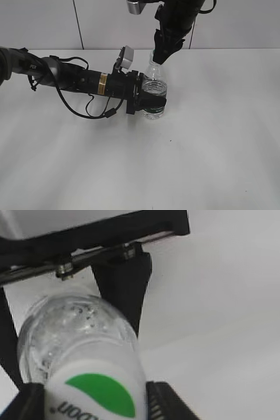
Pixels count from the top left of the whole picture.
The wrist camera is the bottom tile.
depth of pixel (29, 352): 159 mm
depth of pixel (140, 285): 193 mm
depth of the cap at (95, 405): 98 mm
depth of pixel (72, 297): 171 mm
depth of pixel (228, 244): 296 mm
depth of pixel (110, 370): 97 mm
